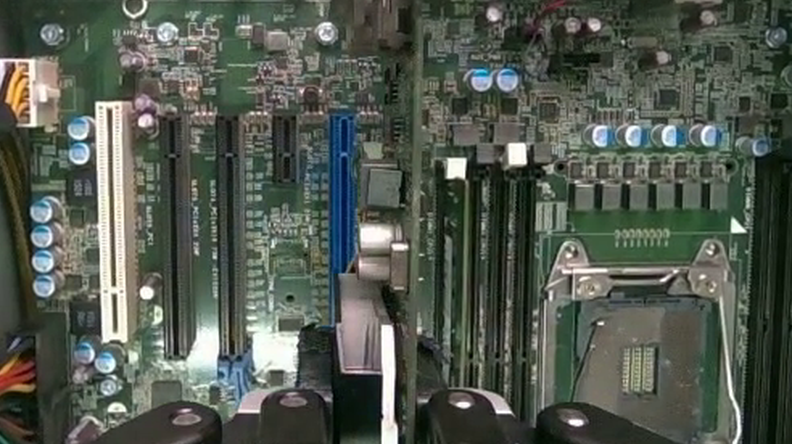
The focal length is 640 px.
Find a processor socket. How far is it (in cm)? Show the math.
Position in the image: (639, 362)
Endpoints: (540, 349), (731, 349)
Size in the image = 731 - 540 = 191 px
True size ≈ 7.3 cm
Distance = focal length · true size / size in the image = 640 · 7.3 / 191 = 24.5 cm
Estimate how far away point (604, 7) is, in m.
0.235
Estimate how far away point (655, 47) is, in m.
0.237
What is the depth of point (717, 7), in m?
0.237
